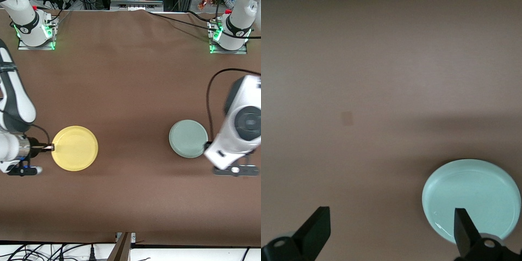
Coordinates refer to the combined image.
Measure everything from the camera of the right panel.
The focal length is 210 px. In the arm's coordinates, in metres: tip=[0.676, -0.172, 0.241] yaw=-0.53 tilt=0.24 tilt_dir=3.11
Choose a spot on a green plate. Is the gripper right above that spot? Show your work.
Green plate: at (472, 193)
Spot straight below the gripper: (428, 139)
Offset right in the picture ≈ 0.083 m
Offset up in the picture ≈ -0.090 m
Picture right, in the arm's axes = (cos(yaw), sin(yaw)) = (cos(-0.53), sin(-0.53)) = (0.863, -0.506)
Picture up, in the arm's axes = (-sin(yaw), cos(yaw)) = (0.506, 0.863)
Move = offset right * picture right + offset up * picture up = 0.083 * (0.863, -0.506) + (-0.090) * (0.506, 0.863) = (0.026, -0.120) m
Target = tip + move = (0.676, -0.172) + (0.026, -0.120) = (0.702, -0.292) m
Length of the move = sqrt(0.026^2 + (-0.120)^2) = 0.123 m
Lined up (within 0.02 m)? 0.123 >= 0.02, so no
